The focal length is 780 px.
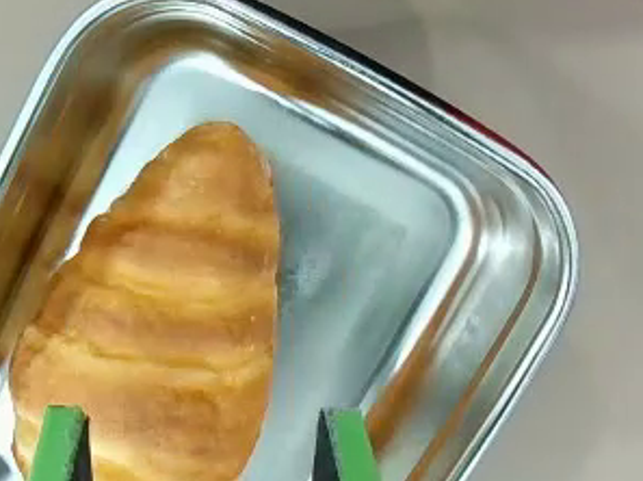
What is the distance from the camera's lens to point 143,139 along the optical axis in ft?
0.69

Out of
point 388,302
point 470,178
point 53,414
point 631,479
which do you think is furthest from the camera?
point 631,479

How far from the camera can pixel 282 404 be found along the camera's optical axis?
228 millimetres

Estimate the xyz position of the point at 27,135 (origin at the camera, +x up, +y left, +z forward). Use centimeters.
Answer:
(2.3, 6.2, 15.8)

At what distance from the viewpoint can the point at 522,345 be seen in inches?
6.93

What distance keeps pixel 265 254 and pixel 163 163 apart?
0.03 m

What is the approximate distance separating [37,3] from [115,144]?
1.82 inches

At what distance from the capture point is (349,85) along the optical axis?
171 mm

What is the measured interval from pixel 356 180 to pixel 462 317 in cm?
4.7

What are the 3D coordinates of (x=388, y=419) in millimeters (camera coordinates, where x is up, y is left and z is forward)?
(-51, -20, 222)

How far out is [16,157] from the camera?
0.520 ft

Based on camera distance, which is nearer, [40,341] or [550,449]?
[40,341]

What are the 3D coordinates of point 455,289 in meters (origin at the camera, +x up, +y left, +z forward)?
(-0.014, -0.038, 0.218)

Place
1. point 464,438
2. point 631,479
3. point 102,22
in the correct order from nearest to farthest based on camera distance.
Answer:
point 102,22 → point 464,438 → point 631,479

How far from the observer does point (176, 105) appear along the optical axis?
0.21m

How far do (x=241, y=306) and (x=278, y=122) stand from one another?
52mm

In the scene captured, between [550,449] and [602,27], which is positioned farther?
[550,449]

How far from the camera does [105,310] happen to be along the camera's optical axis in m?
0.18

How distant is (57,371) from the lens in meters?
0.18

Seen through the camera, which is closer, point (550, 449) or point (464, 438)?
point (464, 438)

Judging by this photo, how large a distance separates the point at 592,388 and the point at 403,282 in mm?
74

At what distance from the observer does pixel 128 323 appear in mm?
182
